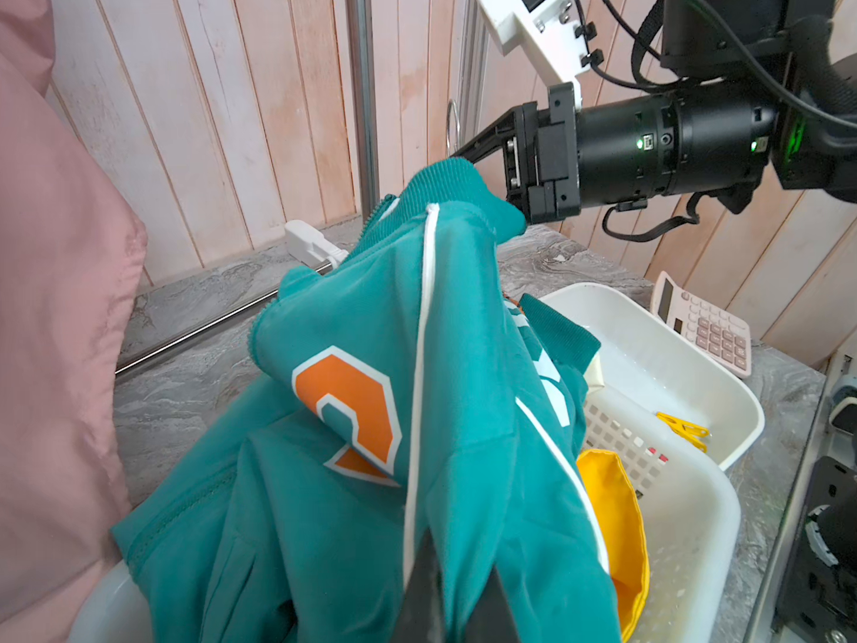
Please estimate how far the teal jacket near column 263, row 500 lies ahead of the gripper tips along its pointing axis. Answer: About 5.9 cm.
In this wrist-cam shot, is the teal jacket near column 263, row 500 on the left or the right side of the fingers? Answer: Left.
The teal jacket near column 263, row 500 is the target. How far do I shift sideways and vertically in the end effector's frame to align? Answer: 8.6 cm to the left, then 5.7 cm down.
